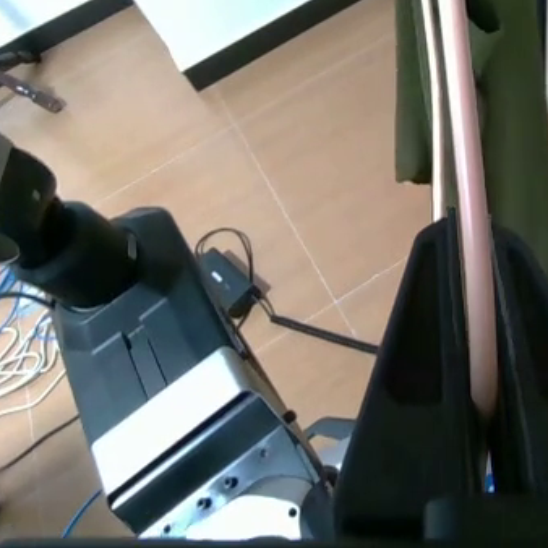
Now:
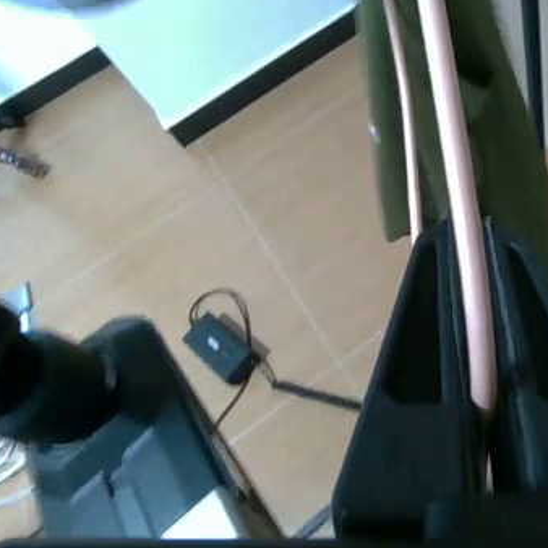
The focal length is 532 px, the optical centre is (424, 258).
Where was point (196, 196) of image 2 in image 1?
[208, 139]
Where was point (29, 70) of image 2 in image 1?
[50, 7]
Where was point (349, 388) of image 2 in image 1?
[344, 325]
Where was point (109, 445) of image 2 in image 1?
[128, 308]
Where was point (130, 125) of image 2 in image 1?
[146, 67]
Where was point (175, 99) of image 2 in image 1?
[193, 42]
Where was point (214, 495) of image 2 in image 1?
[220, 352]
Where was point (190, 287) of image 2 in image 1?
[197, 225]
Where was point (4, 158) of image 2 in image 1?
[20, 90]
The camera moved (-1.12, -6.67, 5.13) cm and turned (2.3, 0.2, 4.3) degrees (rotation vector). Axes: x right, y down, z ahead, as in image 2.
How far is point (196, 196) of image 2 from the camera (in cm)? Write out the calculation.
In image 1: (208, 139)
Lens distortion: small
Without the rotation = (208, 139) rotated by (-2.3, -0.2, -4.3) degrees = (200, 177)
Disparity in y = 177 - 196 = -19 px
Pixels from centre = 177 - 258 = -81 px
Depth = (focal length * move down - pixels from centre * move ahead) / disparity = (532 * (-6.67) - (-81) * 5.13) / (-19) = (-3548.44 - (-415.53)) / (-19) = -3132.91 / (-19) = 164.9 cm
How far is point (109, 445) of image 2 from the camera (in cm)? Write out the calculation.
In image 1: (128, 308)
Lens distortion: small
Without the rotation = (128, 308) rotated by (-2.3, -0.2, -4.3) degrees = (129, 352)
Disparity in y = 352 - 445 = -93 px
Pixels from centre = 352 - 258 = 94 px
Depth = (focal length * move down - pixels from centre * move ahead) / disparity = (532 * (-6.67) - 94 * 5.13) / (-93) = (-3548.44 - 482.22) / (-93) = -4030.66 / (-93) = 43.3 cm
